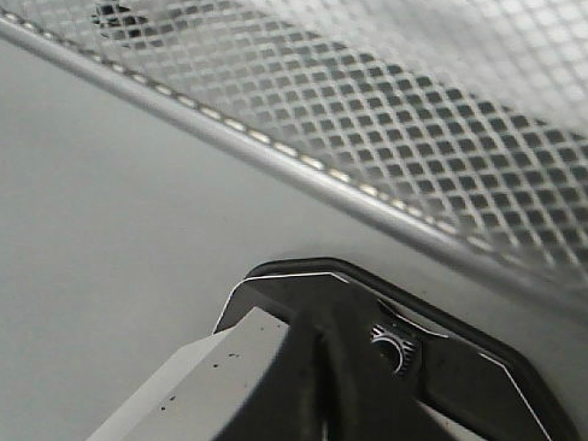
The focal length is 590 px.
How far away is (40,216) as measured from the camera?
124.7 cm

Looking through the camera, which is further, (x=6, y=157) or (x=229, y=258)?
(x=6, y=157)

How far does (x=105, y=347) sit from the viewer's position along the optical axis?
3.910 ft

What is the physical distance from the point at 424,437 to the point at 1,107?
1.395 m

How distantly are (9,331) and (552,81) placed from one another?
134.0cm

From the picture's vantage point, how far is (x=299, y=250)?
3.364 ft

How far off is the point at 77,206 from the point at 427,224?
3.650ft

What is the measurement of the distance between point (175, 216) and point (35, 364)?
0.463 metres

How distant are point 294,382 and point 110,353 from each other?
1.180 meters

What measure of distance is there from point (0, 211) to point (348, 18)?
1.256m

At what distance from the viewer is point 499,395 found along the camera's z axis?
2.540 feet

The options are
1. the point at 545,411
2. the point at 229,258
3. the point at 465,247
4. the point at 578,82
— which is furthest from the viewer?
the point at 229,258

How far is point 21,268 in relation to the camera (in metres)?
1.271

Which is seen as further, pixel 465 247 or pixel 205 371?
pixel 205 371

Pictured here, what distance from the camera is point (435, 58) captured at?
195 mm

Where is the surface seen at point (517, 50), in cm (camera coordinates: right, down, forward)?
(7.1, -5.4, 18.5)

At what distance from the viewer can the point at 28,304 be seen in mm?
1270

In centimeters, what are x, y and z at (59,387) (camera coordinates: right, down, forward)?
(-47.6, 33.9, 125.8)

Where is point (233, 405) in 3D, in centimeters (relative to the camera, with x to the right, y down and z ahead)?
(-6.4, 19.5, 64.5)

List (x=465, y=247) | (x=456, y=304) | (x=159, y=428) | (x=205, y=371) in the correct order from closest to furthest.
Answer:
(x=465, y=247)
(x=159, y=428)
(x=205, y=371)
(x=456, y=304)

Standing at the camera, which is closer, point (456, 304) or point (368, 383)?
point (368, 383)

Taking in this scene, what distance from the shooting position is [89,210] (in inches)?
47.15

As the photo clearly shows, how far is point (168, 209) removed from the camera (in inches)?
44.36
